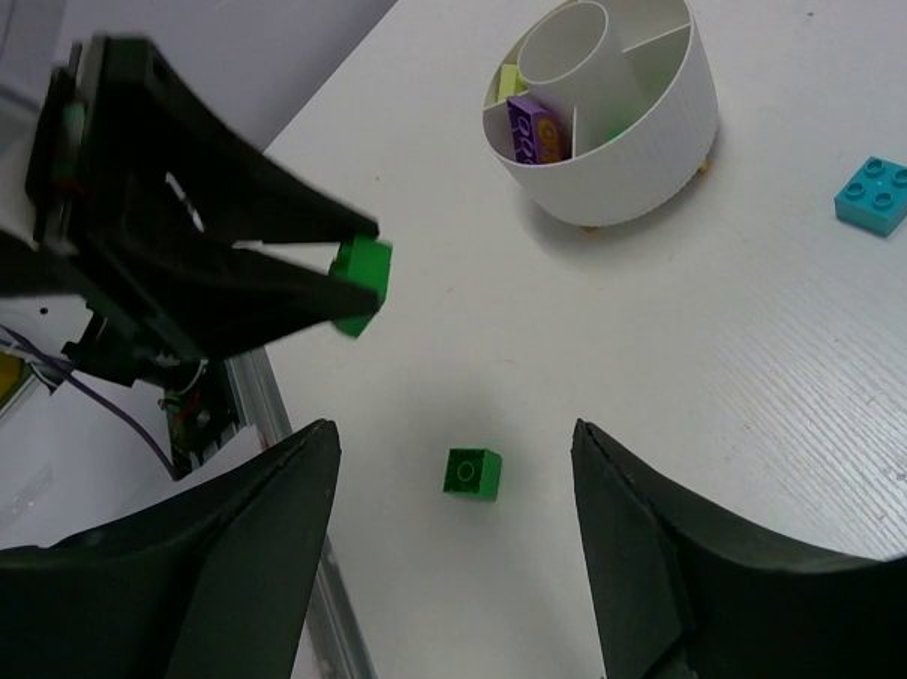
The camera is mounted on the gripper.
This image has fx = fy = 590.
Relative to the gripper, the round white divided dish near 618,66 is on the right.
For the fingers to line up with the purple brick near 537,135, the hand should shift 4.1 cm right.
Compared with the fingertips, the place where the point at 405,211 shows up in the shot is higher.
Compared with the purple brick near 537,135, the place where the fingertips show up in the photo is lower.
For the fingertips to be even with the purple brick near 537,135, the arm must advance 27.4 cm.
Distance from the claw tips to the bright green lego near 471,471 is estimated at 27.3 cm.
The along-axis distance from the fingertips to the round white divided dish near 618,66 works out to 29.0 cm.
